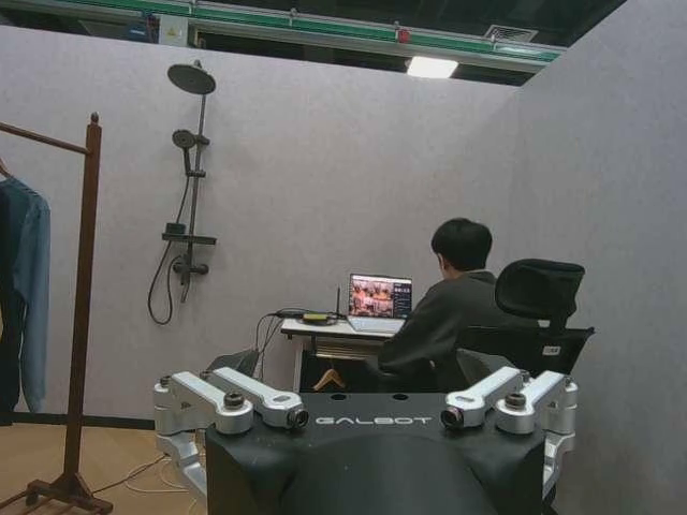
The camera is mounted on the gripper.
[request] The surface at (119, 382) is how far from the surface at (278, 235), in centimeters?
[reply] 122.4 cm.
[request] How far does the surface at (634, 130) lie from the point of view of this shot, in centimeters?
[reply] 152.1 cm.
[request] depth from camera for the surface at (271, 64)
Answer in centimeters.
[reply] 234.2 cm.
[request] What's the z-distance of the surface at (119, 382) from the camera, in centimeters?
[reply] 235.7 cm.
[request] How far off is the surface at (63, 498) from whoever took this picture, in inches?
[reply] 62.0 in.
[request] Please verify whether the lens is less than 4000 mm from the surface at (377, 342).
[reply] Yes.
